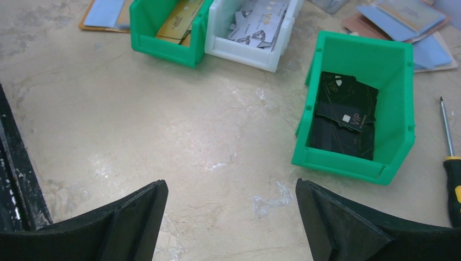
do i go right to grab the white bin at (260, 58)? Yes
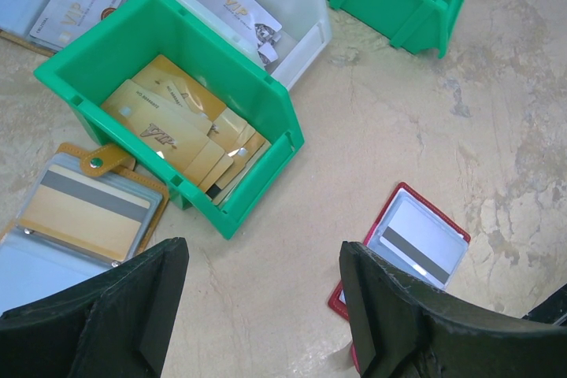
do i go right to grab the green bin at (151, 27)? No
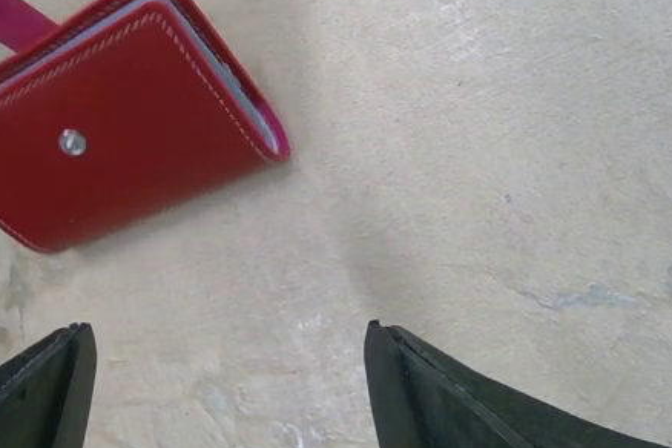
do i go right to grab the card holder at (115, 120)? No
